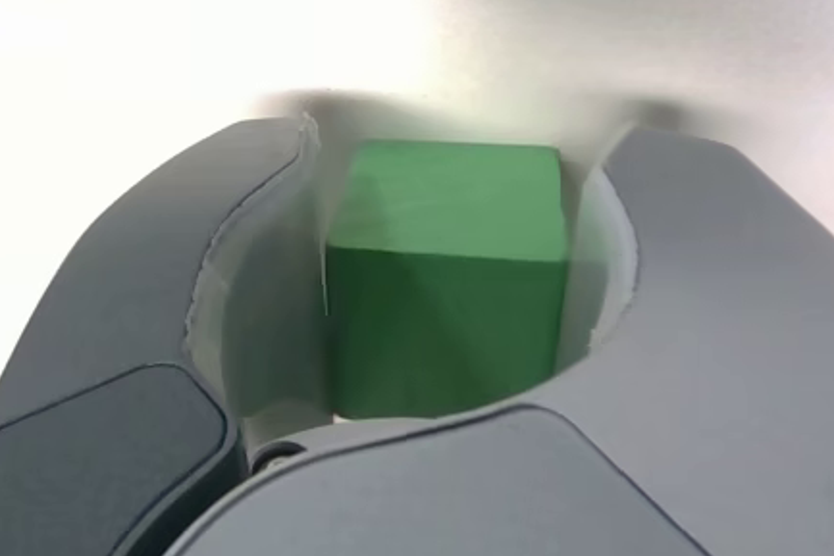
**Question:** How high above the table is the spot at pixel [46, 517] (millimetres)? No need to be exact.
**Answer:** Its height is 107 mm.

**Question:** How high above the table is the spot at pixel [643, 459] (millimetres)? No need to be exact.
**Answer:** Its height is 98 mm.

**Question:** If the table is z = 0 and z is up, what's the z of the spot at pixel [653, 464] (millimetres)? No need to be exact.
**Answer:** It's 99 mm up.

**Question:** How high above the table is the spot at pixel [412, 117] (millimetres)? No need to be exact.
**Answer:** It's 0 mm up.

